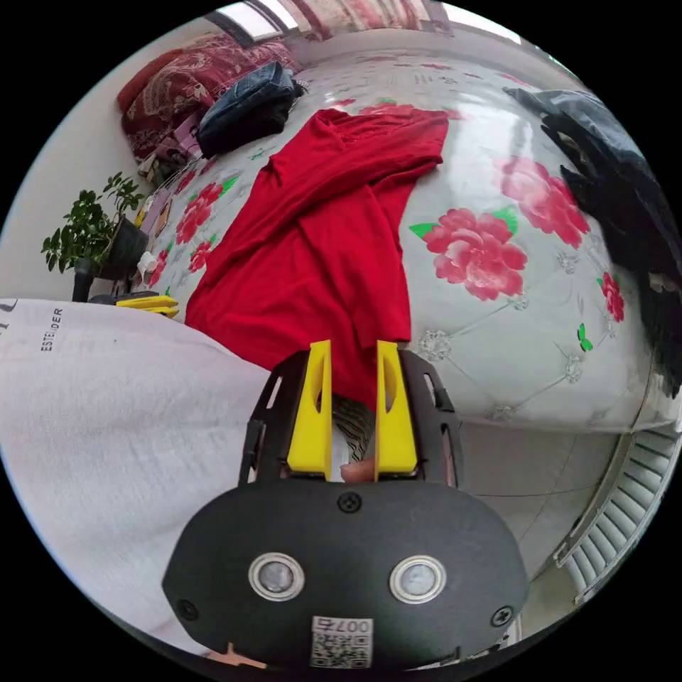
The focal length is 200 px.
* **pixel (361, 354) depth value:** 8.7 inches
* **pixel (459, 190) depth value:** 8.2 inches
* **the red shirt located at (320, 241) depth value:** 10.0 inches
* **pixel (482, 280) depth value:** 7.6 inches
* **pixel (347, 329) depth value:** 8.8 inches
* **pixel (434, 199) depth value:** 8.6 inches
